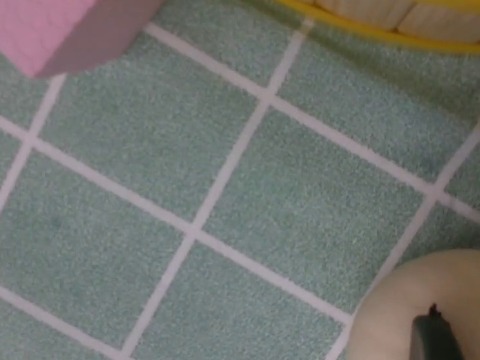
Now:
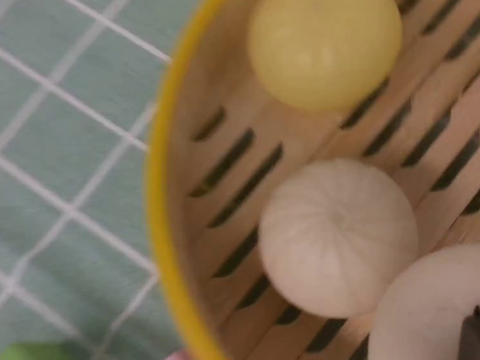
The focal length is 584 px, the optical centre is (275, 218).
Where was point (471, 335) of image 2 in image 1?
on the gripper
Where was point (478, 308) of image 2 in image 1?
on the gripper
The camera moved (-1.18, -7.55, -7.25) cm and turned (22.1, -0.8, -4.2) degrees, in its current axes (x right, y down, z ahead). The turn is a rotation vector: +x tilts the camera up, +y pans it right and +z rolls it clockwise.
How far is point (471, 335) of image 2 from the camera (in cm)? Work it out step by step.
In image 1: it moves with the camera, so can't triangulate
Estimated depth ≈ 10.6 cm
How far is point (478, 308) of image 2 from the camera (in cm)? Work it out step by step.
In image 1: it moves with the camera, so can't triangulate
Estimated depth ≈ 11.1 cm
